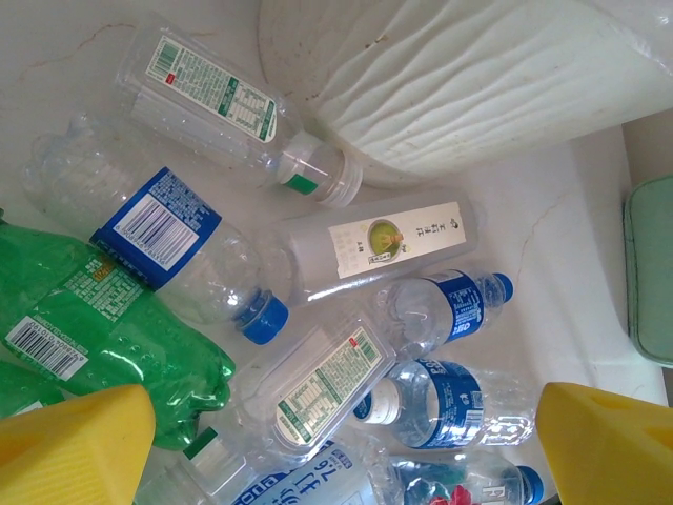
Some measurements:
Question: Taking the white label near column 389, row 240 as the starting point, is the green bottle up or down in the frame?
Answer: down

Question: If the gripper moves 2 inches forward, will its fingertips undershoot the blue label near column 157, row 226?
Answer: yes

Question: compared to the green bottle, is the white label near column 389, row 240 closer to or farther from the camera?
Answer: farther

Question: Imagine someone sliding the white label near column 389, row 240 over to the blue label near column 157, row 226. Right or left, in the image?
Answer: left

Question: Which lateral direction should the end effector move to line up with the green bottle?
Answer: left

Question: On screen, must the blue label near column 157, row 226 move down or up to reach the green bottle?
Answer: down

